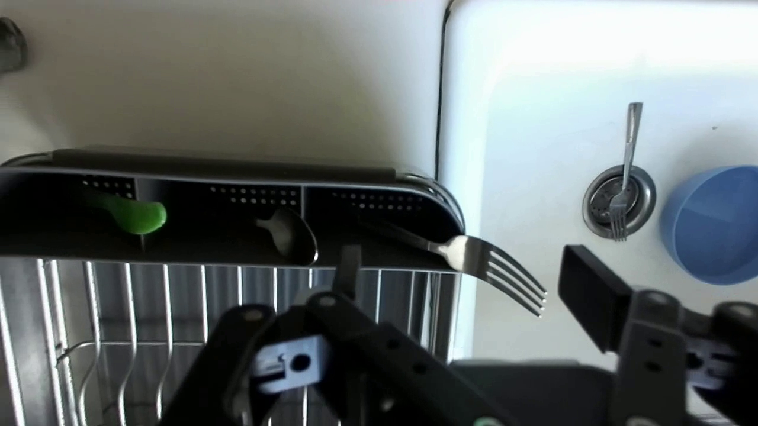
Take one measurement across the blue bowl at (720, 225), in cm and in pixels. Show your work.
Actual size ≈ 16.5 cm
Edges: (708, 170), (708, 283)
Apparent size = 283 - 170 = 113 px
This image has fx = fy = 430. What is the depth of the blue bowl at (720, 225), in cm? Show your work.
Distance = focal length · actual size / apparent size = 430 · 16.5 / 113 = 62.8 cm
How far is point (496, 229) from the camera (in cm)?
64.0
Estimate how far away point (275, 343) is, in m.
0.109
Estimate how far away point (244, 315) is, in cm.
10.9
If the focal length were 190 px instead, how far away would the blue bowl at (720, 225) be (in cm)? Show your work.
Distance = focal length · actual size / apparent size = 190 · 16.5 / 113 = 27.7 cm
